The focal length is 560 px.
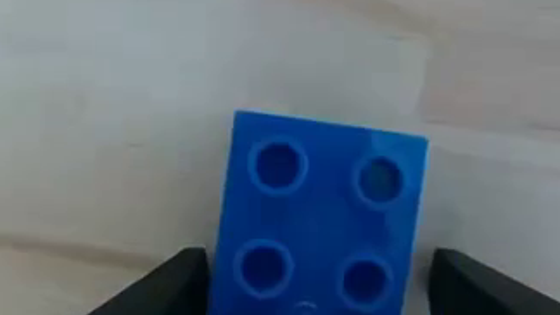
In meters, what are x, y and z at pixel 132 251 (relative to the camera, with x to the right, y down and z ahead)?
(-0.029, 0.019, 0.108)

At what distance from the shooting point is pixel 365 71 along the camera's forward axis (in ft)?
0.354

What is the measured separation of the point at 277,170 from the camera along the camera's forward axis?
89mm

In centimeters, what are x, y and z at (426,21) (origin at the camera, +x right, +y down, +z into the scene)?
(2.8, -2.6, 10.8)

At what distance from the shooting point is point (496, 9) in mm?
108

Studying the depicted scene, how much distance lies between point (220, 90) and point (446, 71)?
0.044 m

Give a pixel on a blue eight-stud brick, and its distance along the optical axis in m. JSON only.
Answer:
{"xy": [313, 300], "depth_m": 0.089}

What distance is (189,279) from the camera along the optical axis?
0.294 feet

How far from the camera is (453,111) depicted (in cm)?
10.8

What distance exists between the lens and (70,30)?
4.18 inches

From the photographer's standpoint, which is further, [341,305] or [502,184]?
[502,184]

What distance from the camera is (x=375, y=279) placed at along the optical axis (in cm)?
8.9

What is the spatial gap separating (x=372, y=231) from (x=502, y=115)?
0.040m

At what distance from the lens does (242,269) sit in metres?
0.088

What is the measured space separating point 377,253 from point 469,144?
0.111 ft

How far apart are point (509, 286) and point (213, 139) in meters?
0.058
